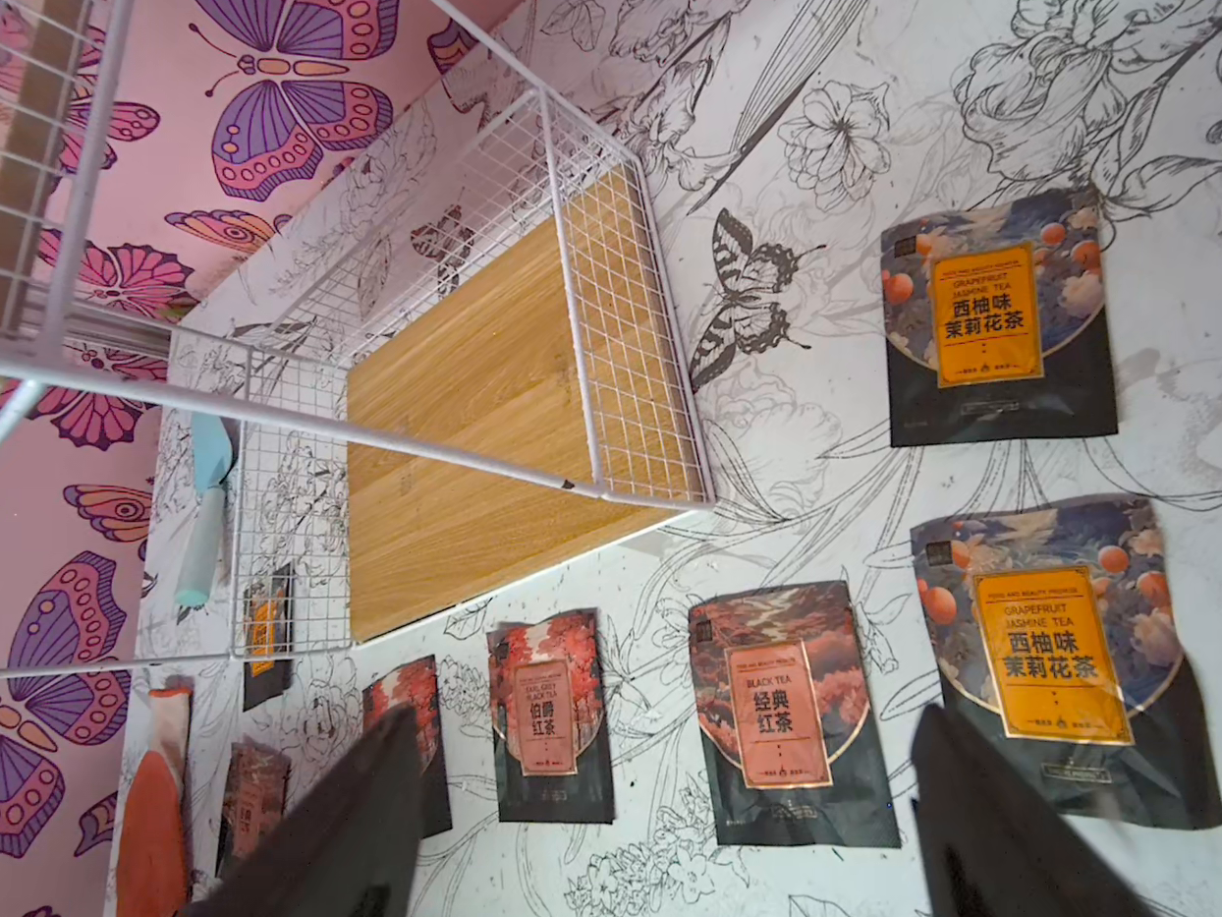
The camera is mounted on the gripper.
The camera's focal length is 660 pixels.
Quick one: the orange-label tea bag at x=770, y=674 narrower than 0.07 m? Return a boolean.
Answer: true
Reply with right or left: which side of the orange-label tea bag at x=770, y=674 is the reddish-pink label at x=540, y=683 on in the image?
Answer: left
